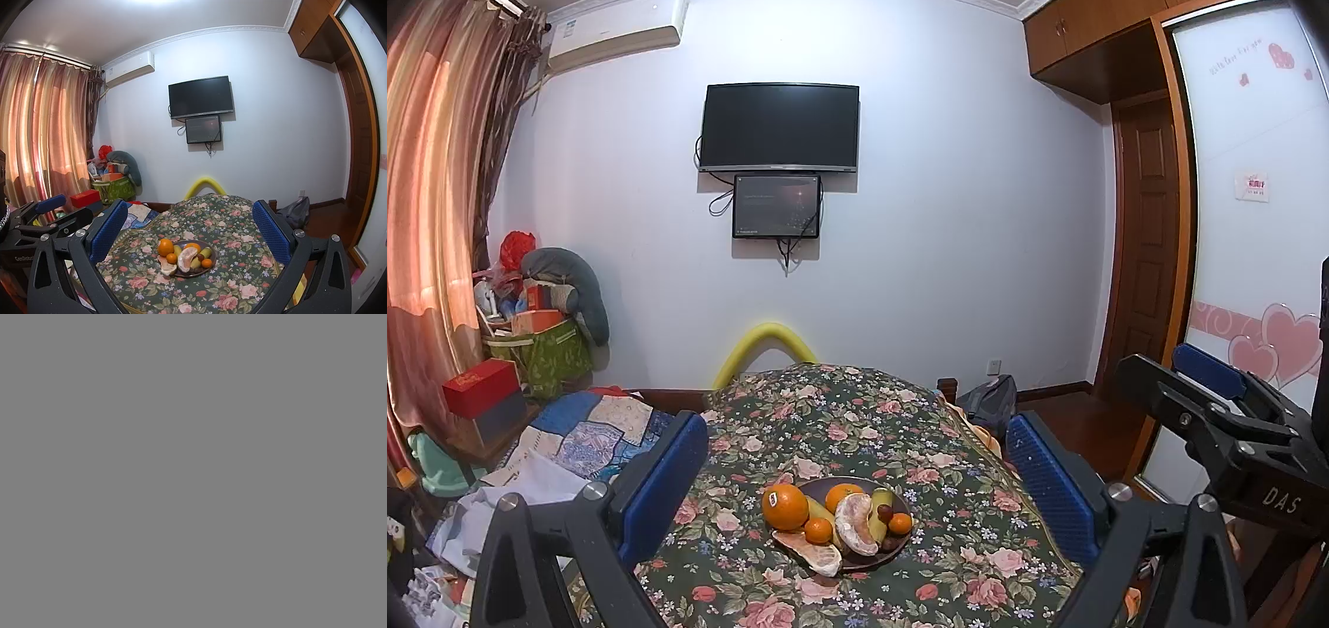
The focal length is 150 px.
The depth of the plate @ <213, 251> is 0.47 m.
As the crow flies, the plate @ <213, 251> to point <257, 118> is 1.50 m.
The z-distance from the camera to point <126, 192> is 1.82 m.
Between point <126, 64> and point <192, 280>, the one more in the foreground is point <192, 280>.
In the real scene, point <126, 192> and point <208, 80> are separated by 1.72 m, point to point.
The distance from point <311, 161> to point <192, 280> is 1.87 m.
Measured from the camera, point <208, 80> is 1.54 m away.
The segment joining point <76, 158> and point <126, 64> has a length of 1.51 m.
